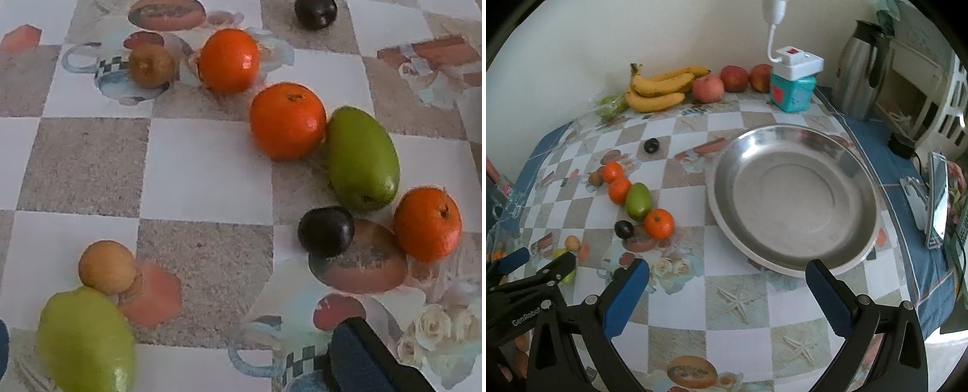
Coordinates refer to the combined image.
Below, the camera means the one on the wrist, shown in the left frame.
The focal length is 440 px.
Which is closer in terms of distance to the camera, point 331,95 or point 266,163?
point 266,163

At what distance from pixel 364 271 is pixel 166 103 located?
0.143 meters

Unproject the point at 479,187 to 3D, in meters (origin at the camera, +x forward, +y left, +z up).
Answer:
(0.240, -0.148, 0.005)

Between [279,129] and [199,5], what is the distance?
13.3cm

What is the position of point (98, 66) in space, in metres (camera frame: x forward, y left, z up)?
(0.255, 0.088, 0.082)

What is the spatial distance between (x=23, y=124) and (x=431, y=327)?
0.253 meters

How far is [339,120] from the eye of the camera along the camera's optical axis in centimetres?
21.7

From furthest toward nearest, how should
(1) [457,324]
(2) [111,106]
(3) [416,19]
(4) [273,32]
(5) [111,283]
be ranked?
(3) [416,19], (4) [273,32], (2) [111,106], (1) [457,324], (5) [111,283]

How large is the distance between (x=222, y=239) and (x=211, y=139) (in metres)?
0.058

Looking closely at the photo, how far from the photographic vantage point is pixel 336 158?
0.210 m

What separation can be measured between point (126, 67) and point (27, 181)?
0.094m

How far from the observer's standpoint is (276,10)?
28.7cm

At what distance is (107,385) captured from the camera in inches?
5.90

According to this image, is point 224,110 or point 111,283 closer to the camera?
point 111,283

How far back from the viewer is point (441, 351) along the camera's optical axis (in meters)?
0.194

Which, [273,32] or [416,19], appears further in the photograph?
[416,19]

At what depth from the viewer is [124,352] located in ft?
0.521

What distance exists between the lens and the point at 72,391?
14.9 centimetres

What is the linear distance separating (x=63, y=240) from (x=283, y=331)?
0.380ft

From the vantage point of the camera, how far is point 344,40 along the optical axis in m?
0.281

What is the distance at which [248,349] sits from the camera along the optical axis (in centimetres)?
18.8

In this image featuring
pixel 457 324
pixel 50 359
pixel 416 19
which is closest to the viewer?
pixel 50 359

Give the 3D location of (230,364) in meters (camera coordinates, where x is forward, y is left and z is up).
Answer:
(0.184, 0.003, -0.075)
